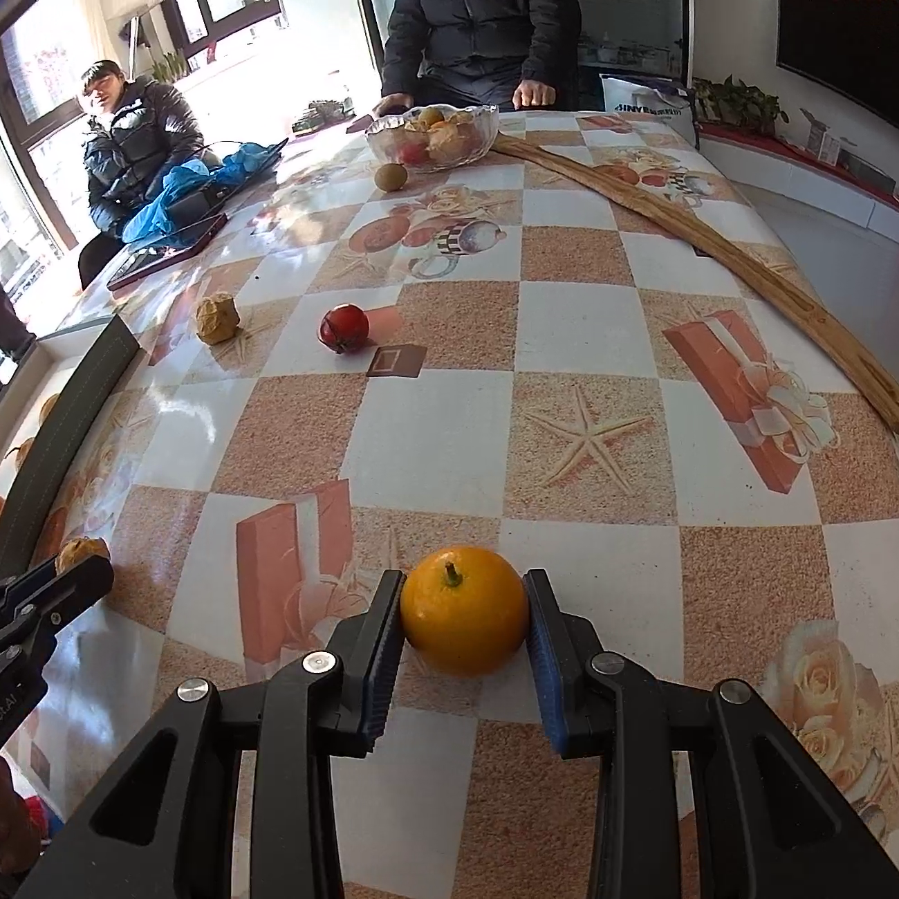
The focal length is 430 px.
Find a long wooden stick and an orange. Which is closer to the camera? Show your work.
Long wooden stick: at (804, 310), depth: about 15.9 cm
Orange: at (462, 604), depth: about 9.1 cm
Compare the depths: 9.1 < 15.9
Answer: orange
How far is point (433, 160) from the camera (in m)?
0.290
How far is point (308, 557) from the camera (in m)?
0.144
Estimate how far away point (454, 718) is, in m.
0.112
